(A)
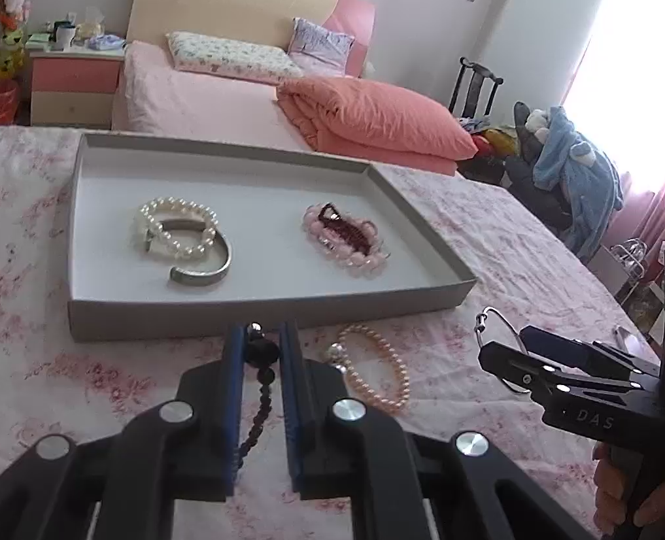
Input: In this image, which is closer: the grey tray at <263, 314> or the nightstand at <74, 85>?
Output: The grey tray
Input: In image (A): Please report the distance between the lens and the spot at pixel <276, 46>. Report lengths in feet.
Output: 6.8 feet
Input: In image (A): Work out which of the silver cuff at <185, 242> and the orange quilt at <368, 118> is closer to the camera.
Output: The silver cuff
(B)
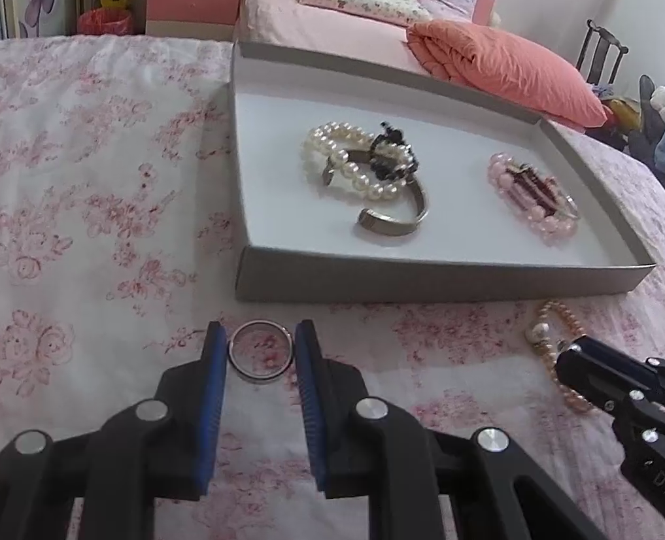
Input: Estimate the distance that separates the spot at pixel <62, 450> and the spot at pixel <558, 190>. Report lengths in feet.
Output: 1.3 feet
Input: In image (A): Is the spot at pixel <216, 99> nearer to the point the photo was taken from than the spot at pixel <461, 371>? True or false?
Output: False
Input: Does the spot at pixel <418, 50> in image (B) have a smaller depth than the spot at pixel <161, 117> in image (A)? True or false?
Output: False
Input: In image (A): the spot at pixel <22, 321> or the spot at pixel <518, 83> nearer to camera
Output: The spot at pixel <22, 321>
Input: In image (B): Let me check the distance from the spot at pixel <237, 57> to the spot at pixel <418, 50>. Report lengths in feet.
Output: 4.5 feet
